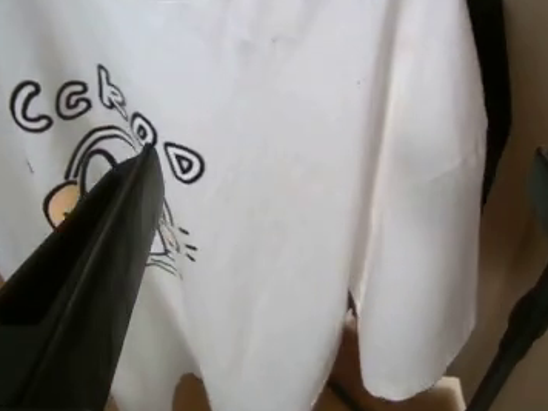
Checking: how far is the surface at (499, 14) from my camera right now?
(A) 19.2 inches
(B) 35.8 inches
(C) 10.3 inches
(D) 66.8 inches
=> (A)
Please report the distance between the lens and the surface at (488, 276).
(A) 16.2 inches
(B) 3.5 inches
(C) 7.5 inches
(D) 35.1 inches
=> (D)
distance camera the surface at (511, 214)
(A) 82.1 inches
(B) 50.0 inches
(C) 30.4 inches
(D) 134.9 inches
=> (C)
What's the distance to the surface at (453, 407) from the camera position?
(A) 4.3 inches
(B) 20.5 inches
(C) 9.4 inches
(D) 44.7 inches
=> (D)
